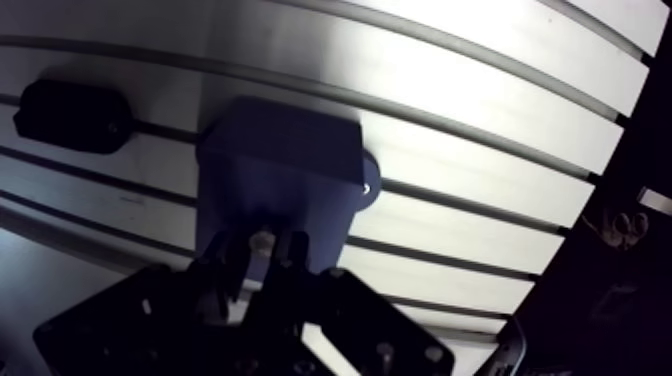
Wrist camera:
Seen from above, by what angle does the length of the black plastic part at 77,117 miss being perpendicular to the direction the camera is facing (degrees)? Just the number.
14
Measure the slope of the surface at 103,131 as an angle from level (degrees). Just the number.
12
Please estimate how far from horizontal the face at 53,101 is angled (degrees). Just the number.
27
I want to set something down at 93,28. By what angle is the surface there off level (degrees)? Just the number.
0
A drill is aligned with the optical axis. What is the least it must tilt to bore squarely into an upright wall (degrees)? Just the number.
60
